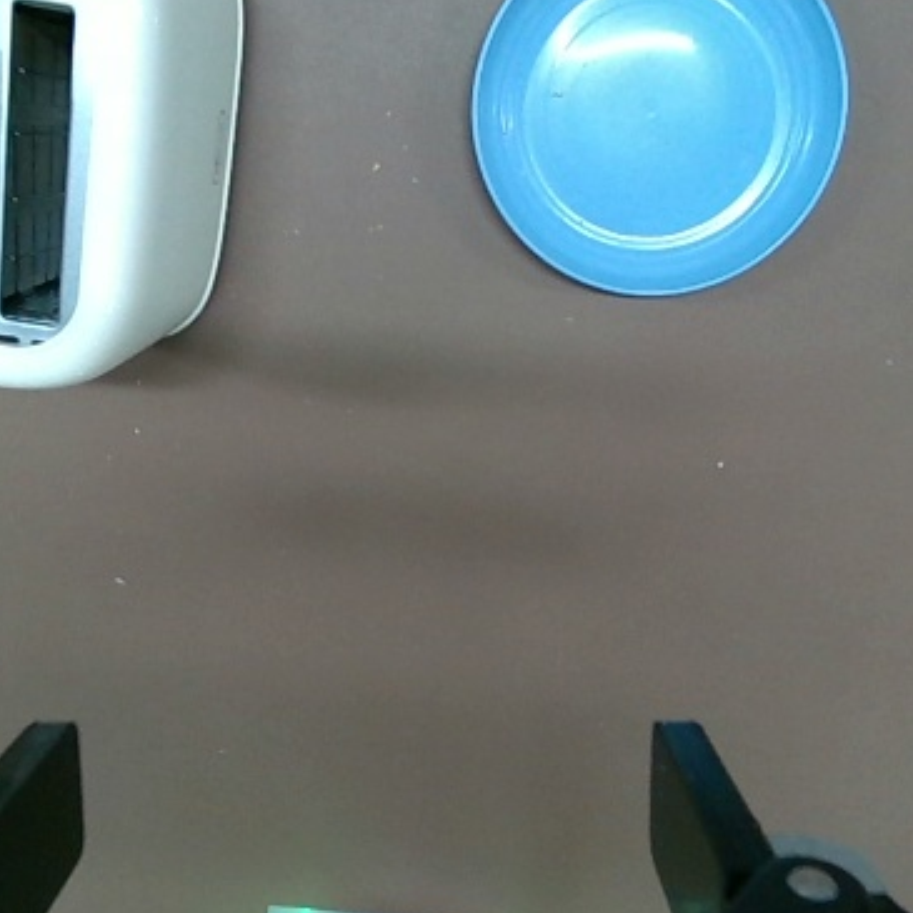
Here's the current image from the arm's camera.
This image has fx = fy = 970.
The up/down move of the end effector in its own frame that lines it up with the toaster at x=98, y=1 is 18.9 cm up.
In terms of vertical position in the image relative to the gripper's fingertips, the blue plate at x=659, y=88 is further up.
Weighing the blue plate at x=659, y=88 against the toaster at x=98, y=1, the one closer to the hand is the toaster.
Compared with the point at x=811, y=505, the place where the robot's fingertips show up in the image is lower.
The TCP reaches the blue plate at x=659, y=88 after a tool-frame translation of 13.4 cm to the right, 18.6 cm up and 38.0 cm forward.
